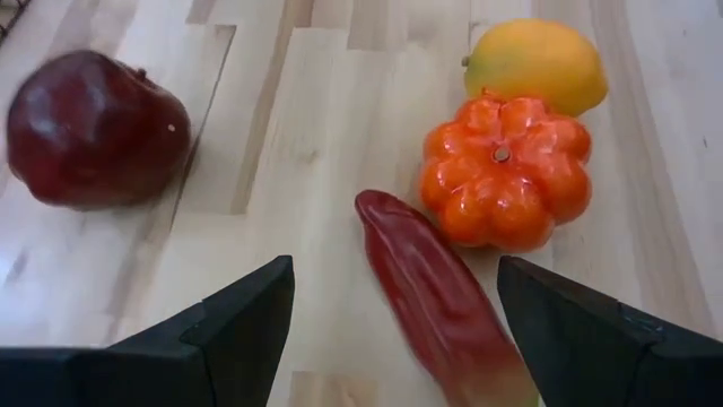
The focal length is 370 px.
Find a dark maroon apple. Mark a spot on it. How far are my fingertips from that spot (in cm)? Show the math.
Where the fingertips would meet: pixel (398, 270), depth ≈ 11.0 cm
Dark maroon apple: pixel (98, 124), depth ≈ 17.1 cm
Forward = object depth − fingertip depth = 17.1 − 11.0 = 6.1 cm
Right of the fingertips ≈ -13.5 cm
Down from the fingertips ≈ -5.8 cm
Distance = √(forward² + right² + down²) = √(6.1² + (-13.5)² + (-5.8)²) = 15.9 cm
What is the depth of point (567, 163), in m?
0.152
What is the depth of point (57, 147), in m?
0.170
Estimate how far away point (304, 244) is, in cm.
21.0
